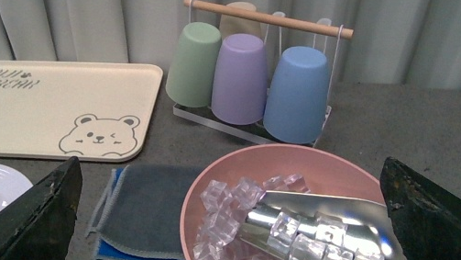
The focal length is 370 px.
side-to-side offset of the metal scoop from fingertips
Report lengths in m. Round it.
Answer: 0.14 m right
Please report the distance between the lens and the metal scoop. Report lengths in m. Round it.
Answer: 0.30 m
